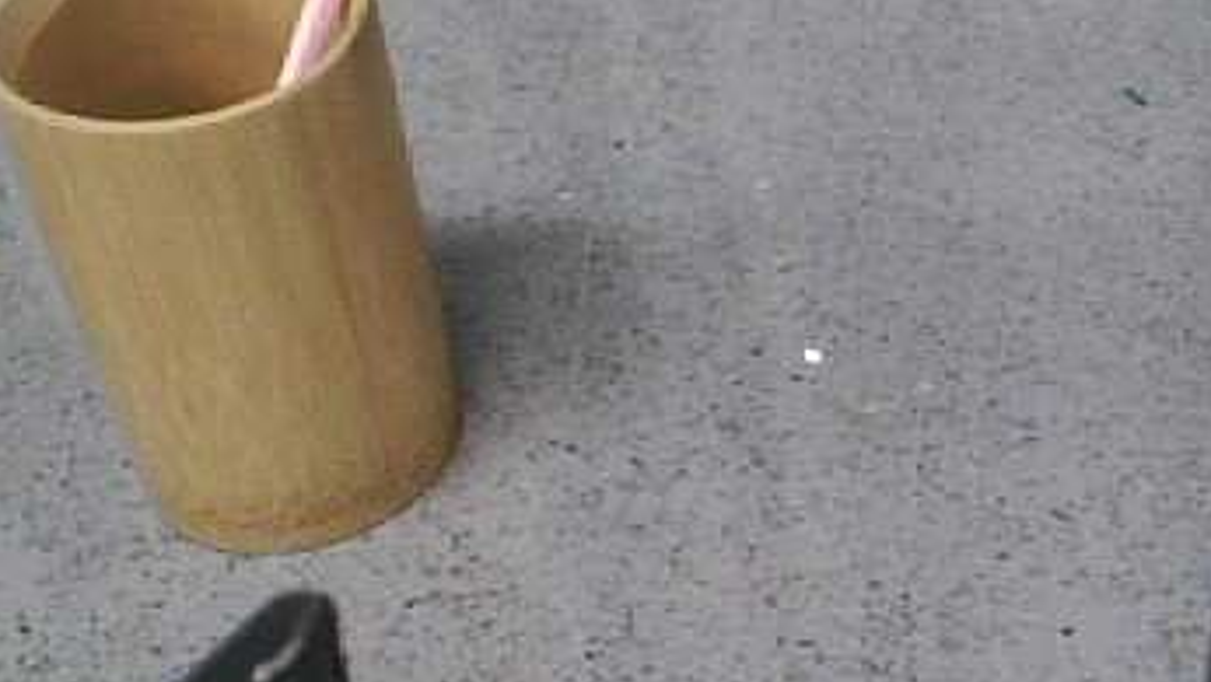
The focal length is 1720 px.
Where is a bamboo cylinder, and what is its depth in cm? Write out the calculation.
Location: (229, 222)
Opposite edges: (67, 292), (406, 161)
Size in the image = √((406 - 67)² + (292 - 161)²) = 363 px
Actual size ≈ 7.4 cm
Depth = focal length · actual size / size in the image = 1720 · 7.4 / 363 = 35.1 cm
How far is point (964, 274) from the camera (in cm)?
48.2
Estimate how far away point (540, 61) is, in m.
0.562
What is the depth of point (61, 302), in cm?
47.7
